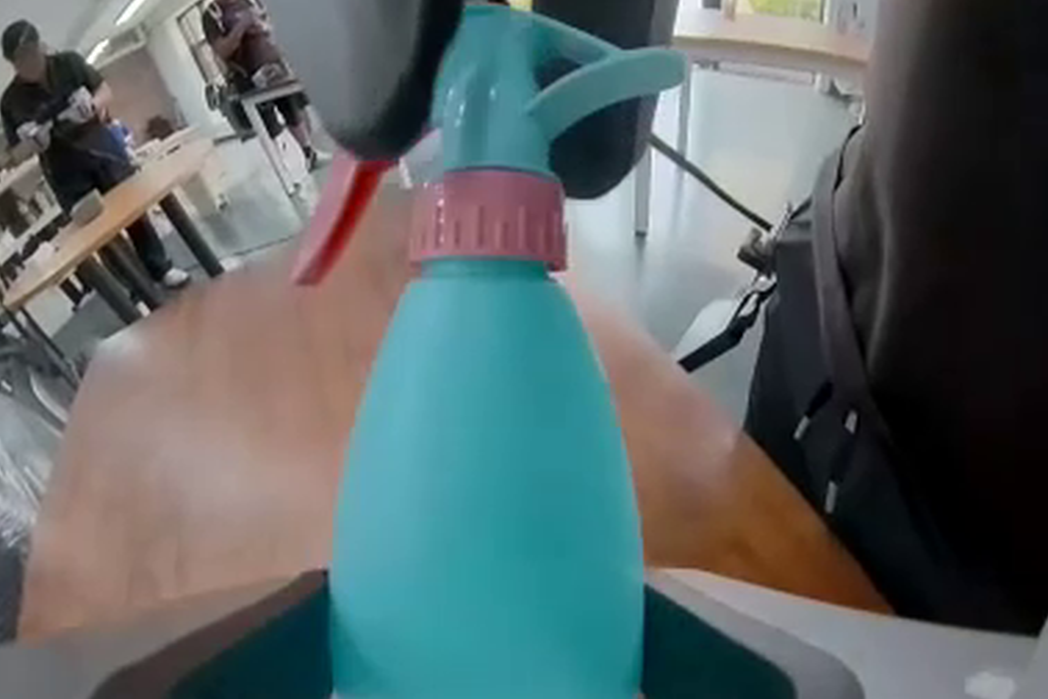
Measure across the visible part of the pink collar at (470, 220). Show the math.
True size ≈ 3.4 cm
Edge pixels: (412, 219), (564, 222)
Size in the image = √((564 − 412)² + (222 − 219)²) = 152 px
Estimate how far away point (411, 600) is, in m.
0.078
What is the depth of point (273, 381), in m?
0.338
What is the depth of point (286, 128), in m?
2.578
